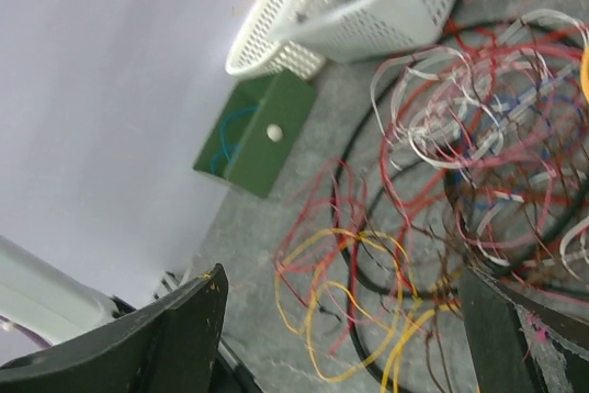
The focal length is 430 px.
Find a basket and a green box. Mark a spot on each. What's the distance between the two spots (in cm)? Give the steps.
Basket: pixel (400, 14), depth ≈ 42.4 cm
Green box: pixel (281, 97), depth ≈ 61.2 cm
Gap across the image ≈ 15.1 cm
Depth gap = 61.2 − 42.4 = 18.8 cm
Total distance = √(gap across the image² + depth gap²) = √(15.1² + 18.8²) = 24.1 cm
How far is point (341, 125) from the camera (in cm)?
55.8
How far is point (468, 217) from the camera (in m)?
0.343
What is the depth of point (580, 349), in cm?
7.8
